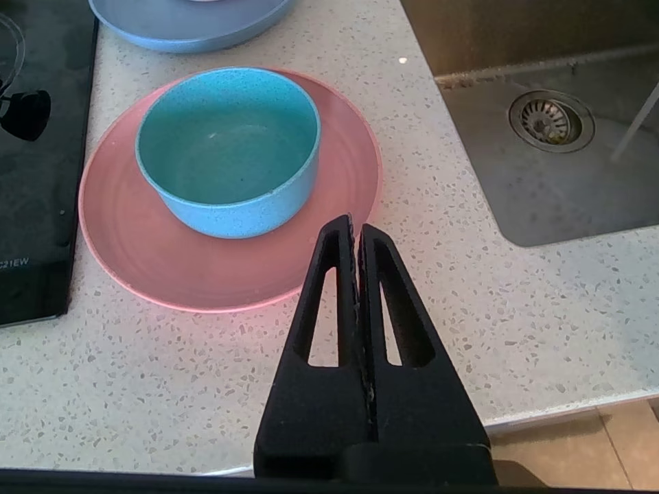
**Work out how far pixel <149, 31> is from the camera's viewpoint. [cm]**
33.3 cm

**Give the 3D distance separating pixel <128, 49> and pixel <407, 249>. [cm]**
26.3 cm

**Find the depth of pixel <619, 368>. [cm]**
22.9 cm

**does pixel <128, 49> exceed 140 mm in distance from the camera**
yes

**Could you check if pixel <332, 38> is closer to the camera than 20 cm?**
no

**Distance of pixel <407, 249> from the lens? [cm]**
25.9 cm

